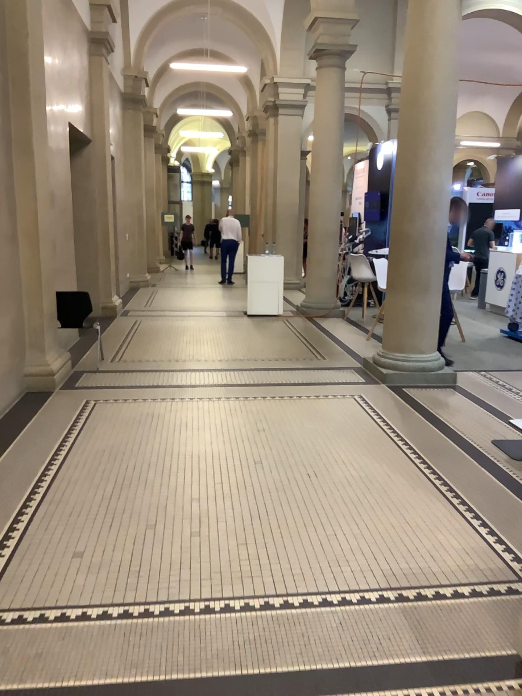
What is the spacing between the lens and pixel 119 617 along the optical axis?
2.25 m

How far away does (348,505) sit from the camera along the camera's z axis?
10.3 feet

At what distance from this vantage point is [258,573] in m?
2.54

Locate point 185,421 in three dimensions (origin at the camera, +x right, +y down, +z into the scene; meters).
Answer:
(-0.57, 0.62, 4.44)

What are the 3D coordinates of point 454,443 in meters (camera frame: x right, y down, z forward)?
(1.36, 0.72, 4.07)

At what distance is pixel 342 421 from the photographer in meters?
4.49

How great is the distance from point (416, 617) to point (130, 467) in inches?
76.5

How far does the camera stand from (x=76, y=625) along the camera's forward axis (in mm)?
2201

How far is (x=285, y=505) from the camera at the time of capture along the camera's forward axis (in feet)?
10.3

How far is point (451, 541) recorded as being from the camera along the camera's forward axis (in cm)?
283

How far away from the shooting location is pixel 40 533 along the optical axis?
9.29 ft

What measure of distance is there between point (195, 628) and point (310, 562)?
639mm

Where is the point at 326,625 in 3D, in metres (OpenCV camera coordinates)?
(0.25, 1.09, 2.23)

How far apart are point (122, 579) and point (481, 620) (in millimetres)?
1466

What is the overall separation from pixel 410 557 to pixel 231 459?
1390 millimetres

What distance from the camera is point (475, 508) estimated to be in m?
3.14
